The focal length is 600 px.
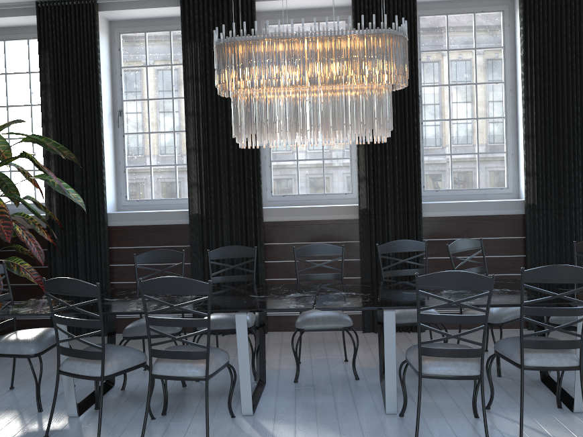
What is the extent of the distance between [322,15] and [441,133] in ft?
5.55

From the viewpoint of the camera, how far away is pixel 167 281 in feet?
10.6

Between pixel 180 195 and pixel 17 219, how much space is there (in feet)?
5.33

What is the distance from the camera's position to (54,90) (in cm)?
586

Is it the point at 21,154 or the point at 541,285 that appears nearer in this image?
the point at 541,285

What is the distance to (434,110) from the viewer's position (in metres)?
5.89

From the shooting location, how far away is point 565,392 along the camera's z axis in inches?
148

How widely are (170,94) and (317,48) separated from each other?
291 cm

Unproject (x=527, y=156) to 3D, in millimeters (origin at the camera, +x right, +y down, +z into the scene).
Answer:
(2174, -569, 5415)

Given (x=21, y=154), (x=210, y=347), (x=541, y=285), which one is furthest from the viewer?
(x=21, y=154)

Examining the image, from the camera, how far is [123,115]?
6226mm

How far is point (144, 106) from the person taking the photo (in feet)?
20.4

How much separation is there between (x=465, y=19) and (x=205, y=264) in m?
3.51

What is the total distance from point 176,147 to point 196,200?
0.75 meters

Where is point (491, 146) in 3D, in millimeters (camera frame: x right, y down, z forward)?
(1993, -714, 5852)

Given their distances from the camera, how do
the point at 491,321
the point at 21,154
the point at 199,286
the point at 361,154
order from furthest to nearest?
the point at 361,154, the point at 21,154, the point at 491,321, the point at 199,286

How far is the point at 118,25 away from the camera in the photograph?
243 inches

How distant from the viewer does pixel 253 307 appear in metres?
3.60

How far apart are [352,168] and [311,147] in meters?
0.48

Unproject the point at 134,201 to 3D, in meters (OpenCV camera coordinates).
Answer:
(-1.64, -0.18, 6.26)

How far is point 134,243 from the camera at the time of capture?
5.94 metres

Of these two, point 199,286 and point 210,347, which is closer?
point 199,286

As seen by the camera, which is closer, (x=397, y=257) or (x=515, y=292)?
(x=515, y=292)
